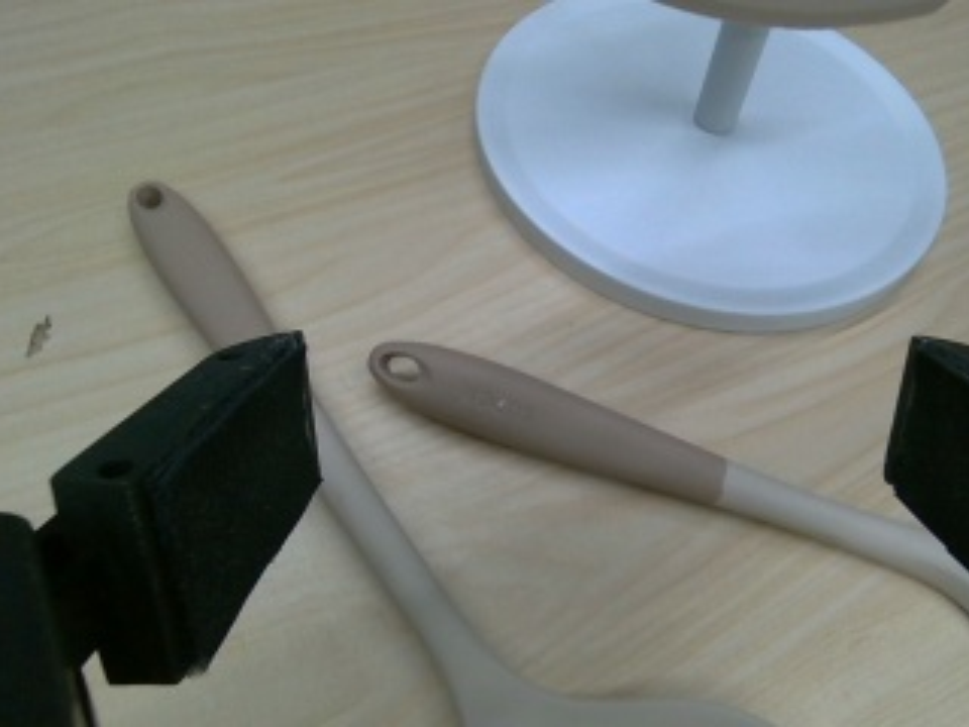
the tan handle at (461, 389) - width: 21 millimetres
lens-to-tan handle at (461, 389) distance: 204 millimetres
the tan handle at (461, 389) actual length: 116 millimetres
